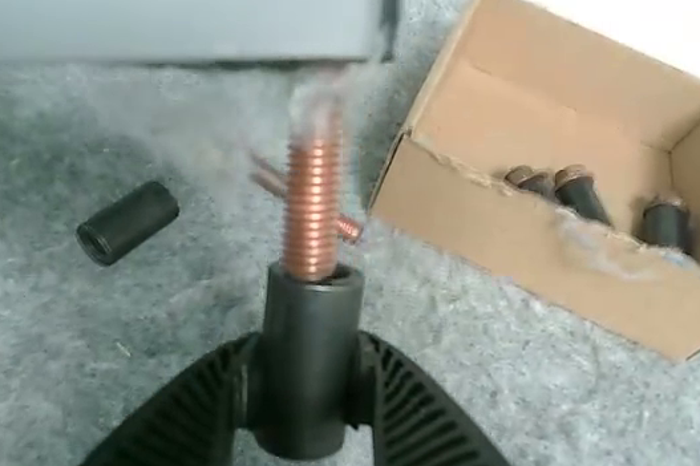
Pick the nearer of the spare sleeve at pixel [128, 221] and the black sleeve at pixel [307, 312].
the black sleeve

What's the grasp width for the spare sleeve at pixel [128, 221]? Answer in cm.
approximately 1.8 centimeters

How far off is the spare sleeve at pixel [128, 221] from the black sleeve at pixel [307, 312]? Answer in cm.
approximately 12.8 centimeters

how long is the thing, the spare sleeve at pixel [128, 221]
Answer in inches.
approximately 1.5 inches

